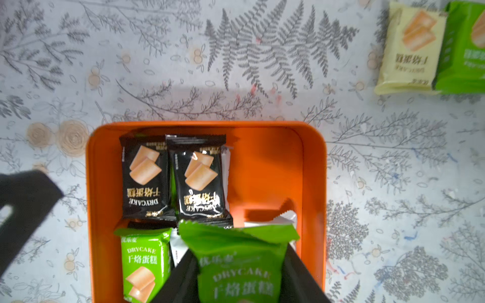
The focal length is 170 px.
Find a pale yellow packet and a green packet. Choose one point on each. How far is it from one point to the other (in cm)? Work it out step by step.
Pale yellow packet: at (416, 25), depth: about 15.7 cm
Green packet: at (145, 251), depth: about 15.5 cm
Difference across the image: about 31.7 cm
Depth difference = 15.7 - 15.5 = 0.2 cm
Distance = sqrt(difference across the image^2 + depth difference^2) = sqrt(31.7^2 + 0.2^2) = 31.7 cm
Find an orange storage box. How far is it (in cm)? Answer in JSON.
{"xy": [278, 154], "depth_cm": 18.1}
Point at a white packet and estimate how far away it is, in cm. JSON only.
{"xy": [287, 219], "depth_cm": 18.0}
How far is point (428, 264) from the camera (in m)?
0.18
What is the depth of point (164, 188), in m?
0.16
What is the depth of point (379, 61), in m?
0.17
